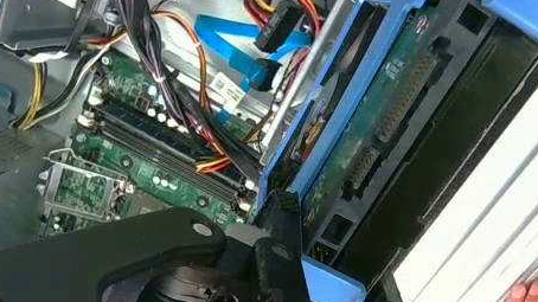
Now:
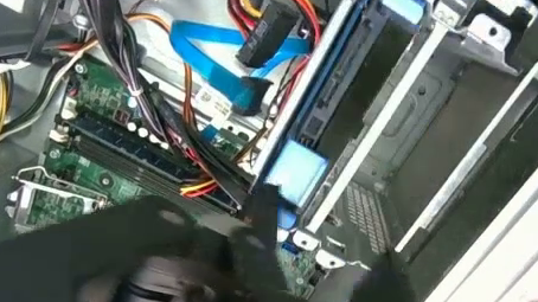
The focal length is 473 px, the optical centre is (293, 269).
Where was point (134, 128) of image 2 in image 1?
[154, 114]
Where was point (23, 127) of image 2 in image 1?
[53, 113]
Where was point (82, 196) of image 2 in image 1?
[104, 175]
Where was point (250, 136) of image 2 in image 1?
[257, 121]
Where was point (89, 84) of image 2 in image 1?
[114, 75]
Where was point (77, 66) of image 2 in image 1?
[103, 59]
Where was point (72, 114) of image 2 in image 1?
[99, 100]
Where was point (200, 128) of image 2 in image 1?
[214, 113]
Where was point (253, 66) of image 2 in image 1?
[267, 51]
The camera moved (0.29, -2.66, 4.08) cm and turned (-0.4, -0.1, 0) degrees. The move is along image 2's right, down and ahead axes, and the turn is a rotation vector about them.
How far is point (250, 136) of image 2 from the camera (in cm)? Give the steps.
In image 1: (257, 121)
Lens distortion: small
Without the rotation = (257, 121) rotated by (0.4, 0.1, 0) degrees = (258, 117)
Shift in y = 117 - 136 = -19 px
Pixels from centre = 117 - 269 = -152 px
Depth = (focal length × move down - pixels from centre × move ahead) / shift = (473 × (-2.66) - (-152) × 4.08) / (-19) = (-1258.18 - (-620.16)) / (-19) = -638.02 / (-19) = 33.6 cm
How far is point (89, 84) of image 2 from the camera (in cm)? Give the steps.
In image 1: (114, 75)
Lens distortion: small
Without the rotation = (114, 75) rotated by (0.4, 0.1, 0) degrees = (114, 71)
Shift in x = 114 - 89 = 25 px
Pixels from centre = 114 - 293 = -179 px
Depth = (focal length × move right - pixels from centre × move ahead) / shift = (473 × 0.29 - (-179) × 4.08) / 25 = (137.17 - (-730.32)) / 25 = 867.49 / 25 = 34.7 cm
